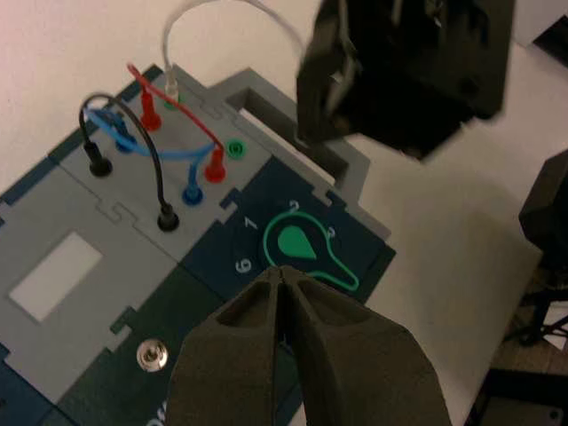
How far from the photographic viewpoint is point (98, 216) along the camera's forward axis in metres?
0.23

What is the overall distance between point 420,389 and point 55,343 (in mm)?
205

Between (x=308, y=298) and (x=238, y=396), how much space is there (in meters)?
0.04

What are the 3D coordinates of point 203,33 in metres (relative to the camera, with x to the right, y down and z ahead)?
(-0.084, -0.188, 0.395)

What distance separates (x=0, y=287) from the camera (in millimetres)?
204

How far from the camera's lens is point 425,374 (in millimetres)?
73

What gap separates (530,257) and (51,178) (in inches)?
17.16

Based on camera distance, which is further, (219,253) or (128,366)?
(219,253)

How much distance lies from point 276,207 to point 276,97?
0.09 m

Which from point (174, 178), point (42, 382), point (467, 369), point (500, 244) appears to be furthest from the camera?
point (500, 244)

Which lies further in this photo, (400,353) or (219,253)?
(219,253)

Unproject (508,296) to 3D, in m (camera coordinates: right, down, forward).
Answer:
(0.216, 0.081, 0.385)

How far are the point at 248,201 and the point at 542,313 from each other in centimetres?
139.6

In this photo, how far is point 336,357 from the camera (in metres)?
0.08

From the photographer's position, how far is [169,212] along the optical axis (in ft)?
0.71

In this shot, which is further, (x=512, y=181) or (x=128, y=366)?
(x=512, y=181)

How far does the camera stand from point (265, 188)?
0.861 ft

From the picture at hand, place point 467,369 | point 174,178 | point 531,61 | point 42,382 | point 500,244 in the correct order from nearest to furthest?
point 42,382 → point 174,178 → point 467,369 → point 500,244 → point 531,61

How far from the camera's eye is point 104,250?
0.737 feet

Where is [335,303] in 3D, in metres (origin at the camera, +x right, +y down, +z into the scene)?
(0.013, 0.024, 0.104)

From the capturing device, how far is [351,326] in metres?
0.09

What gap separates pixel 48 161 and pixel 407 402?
0.805 feet

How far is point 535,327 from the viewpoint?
1301mm
